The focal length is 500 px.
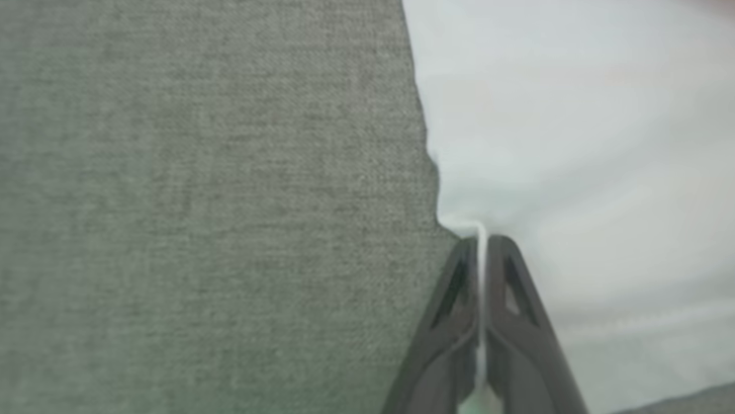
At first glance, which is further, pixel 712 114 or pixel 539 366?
pixel 712 114

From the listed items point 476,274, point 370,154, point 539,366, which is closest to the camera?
point 539,366

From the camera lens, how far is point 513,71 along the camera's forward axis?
11.6 centimetres

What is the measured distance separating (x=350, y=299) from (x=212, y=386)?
0.030 m

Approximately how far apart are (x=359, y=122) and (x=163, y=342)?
0.060 m

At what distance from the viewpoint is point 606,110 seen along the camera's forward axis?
0.356ft

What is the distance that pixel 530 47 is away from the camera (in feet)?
0.386

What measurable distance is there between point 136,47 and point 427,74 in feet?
0.220

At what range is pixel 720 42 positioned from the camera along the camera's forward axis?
0.110m

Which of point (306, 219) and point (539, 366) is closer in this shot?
point (539, 366)

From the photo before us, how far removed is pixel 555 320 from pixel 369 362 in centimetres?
3.9

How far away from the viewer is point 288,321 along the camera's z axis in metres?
0.100

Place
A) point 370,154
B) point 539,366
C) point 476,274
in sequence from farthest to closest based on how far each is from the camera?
1. point 370,154
2. point 476,274
3. point 539,366

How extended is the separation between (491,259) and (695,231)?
49mm

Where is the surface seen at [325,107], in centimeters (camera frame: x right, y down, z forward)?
(-0.9, -2.2, 11.7)

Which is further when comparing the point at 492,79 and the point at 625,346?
the point at 492,79

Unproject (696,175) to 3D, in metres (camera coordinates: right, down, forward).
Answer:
(0.076, -0.008, 0.101)

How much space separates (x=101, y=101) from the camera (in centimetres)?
12.1

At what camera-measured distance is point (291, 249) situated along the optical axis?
0.105 m

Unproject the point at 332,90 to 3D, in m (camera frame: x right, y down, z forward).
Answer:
(-0.007, -0.027, 0.119)

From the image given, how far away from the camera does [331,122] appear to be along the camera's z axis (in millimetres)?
116

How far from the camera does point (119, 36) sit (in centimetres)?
12.9

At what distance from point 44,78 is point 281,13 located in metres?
0.054
